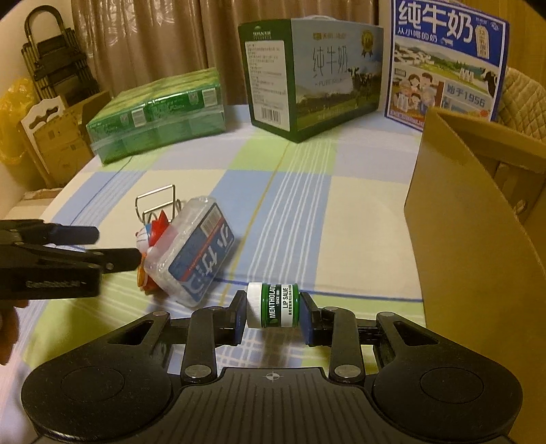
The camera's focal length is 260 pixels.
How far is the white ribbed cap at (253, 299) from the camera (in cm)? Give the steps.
True span ~ 2.6 cm
Edges: (253, 327), (254, 282)
Apparent span = sqrt((254 - 253)**2 + (327 - 282)**2) = 45 px
Depth = focal length * true span / apparent span = 260 * 2.6 / 45 = 15.0 cm
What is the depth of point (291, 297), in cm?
13.6
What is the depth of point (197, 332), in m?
0.078
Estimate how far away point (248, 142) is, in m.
0.407
